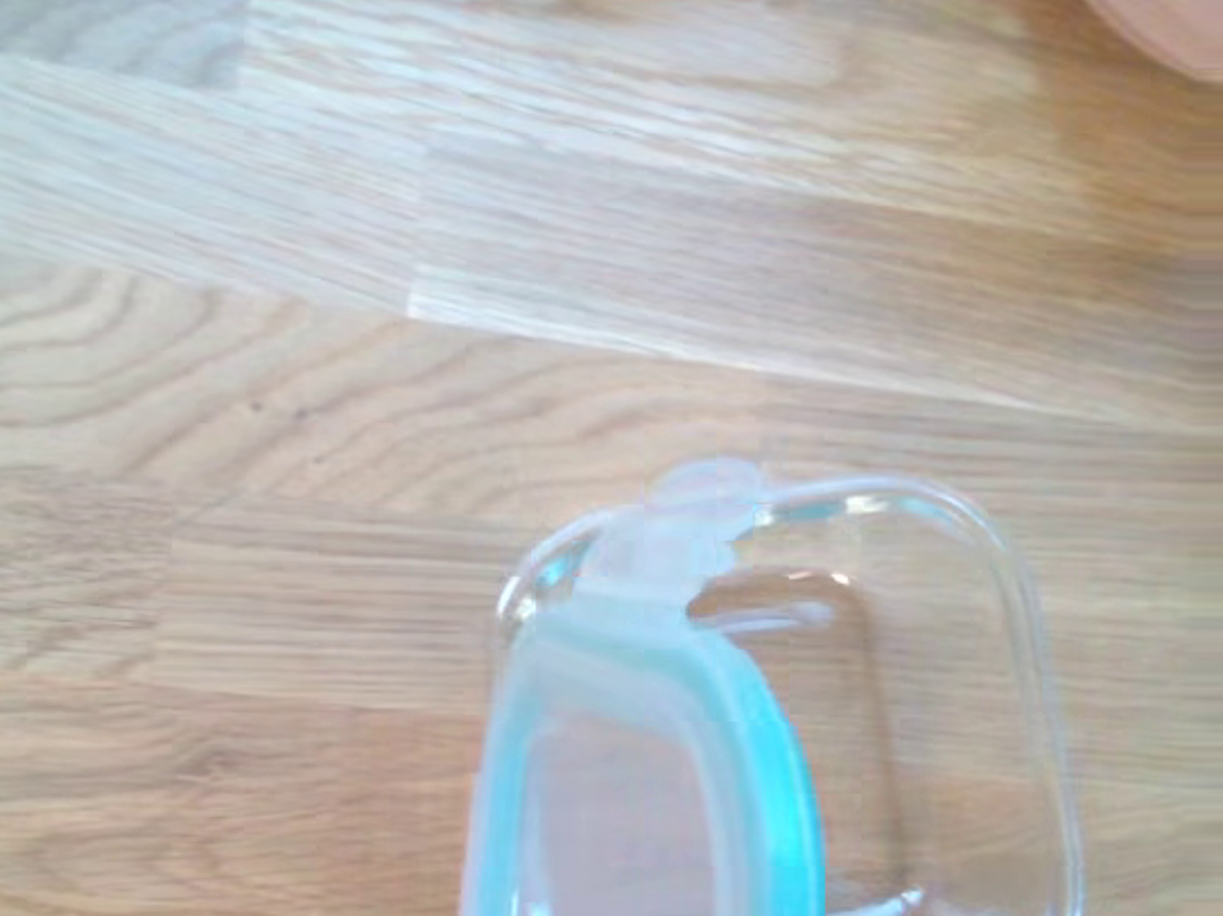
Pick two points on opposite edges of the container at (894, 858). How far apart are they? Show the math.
Physical span: about 15.8 cm
Edge pixels: (482, 772), (1063, 772)
Apparent span = 1063 - 482 = 581 px
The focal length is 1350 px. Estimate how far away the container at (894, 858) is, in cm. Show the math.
Distance from the camera = focal length * physical span / apparent span = 1350 * 15.8 / 581 = 36.7 cm
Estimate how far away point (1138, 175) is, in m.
0.392
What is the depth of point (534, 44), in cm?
36.6
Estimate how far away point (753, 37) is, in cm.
37.7
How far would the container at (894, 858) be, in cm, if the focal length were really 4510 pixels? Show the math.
Distance from the camera = focal length * physical span / apparent span = 4510 * 15.8 / 581 = 122.6 cm
